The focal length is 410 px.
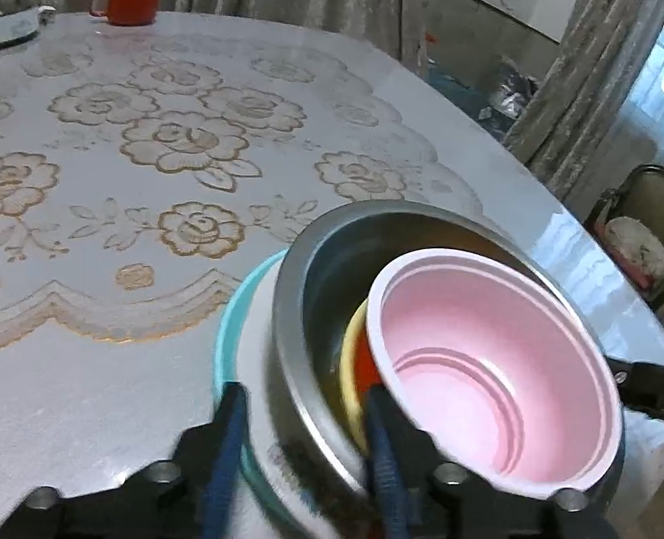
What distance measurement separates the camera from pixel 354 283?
187mm

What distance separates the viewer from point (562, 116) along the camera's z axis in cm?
203.7

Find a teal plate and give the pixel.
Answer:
(230,327)

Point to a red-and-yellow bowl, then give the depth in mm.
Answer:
(354,360), 133 mm

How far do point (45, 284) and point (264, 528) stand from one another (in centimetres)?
16.8

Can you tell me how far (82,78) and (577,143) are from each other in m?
2.40

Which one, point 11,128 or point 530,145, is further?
point 530,145

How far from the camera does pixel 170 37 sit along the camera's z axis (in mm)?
526

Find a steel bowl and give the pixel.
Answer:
(307,300)

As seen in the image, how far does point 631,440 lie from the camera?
9.55 inches

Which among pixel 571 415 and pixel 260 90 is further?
pixel 260 90

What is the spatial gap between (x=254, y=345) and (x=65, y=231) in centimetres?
15.5

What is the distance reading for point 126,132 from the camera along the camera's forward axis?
308mm

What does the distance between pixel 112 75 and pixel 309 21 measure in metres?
1.55

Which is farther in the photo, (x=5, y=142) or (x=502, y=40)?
(x=502, y=40)

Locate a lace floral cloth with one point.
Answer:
(106, 166)

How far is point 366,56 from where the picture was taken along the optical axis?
729 millimetres

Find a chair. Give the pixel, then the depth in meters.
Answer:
(654, 221), 1.550 meters

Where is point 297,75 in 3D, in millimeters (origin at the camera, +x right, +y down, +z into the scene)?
(-44, -269, 524)

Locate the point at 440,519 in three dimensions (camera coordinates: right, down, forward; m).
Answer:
(0.022, 0.047, 0.066)

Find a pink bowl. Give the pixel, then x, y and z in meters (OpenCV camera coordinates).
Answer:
[495,373], at (0.081, 0.050, 0.186)

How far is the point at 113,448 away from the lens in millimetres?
144

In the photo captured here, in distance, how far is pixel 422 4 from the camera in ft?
5.14
